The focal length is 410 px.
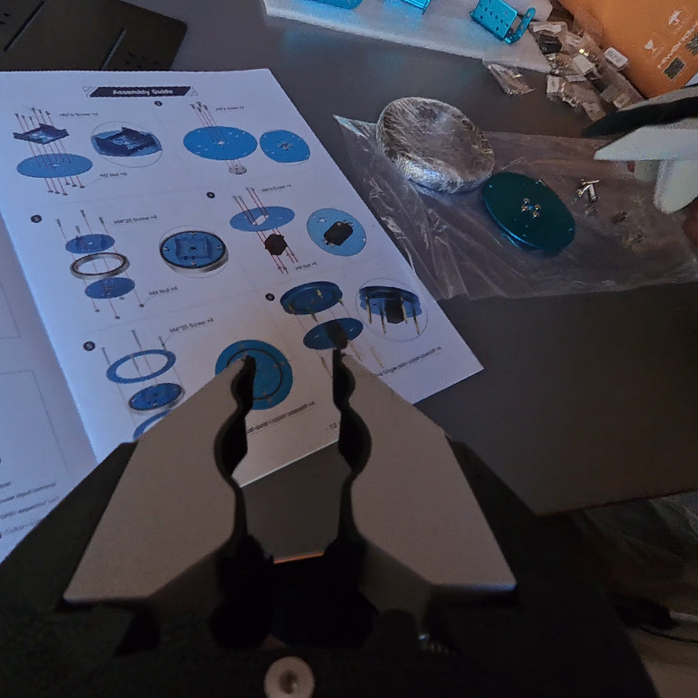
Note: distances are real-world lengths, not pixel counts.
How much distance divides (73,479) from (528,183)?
15.14 inches

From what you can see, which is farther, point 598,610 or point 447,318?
point 447,318

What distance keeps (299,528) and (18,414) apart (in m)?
0.126

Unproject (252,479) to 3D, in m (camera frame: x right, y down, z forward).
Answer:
(-0.045, 0.060, 0.176)

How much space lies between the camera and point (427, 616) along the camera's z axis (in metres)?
0.061

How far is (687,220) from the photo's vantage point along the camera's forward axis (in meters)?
0.387

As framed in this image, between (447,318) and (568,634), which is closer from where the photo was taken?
(568,634)

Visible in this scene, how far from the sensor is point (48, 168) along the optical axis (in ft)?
0.727

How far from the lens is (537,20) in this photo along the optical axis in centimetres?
57.1

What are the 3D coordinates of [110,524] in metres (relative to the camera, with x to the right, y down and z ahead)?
(-0.043, 0.032, 0.066)

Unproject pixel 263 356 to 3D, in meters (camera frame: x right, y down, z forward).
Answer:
(-0.046, 0.006, 0.211)

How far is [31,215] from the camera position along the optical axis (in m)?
0.203

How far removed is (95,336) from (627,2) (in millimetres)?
689

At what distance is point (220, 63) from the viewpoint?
0.331 m

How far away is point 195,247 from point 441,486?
0.660 feet

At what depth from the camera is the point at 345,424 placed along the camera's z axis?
10.8 centimetres

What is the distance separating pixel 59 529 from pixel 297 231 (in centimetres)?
22.8

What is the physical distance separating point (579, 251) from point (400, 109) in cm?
17.8

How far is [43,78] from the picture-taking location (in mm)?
255

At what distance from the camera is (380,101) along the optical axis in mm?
375
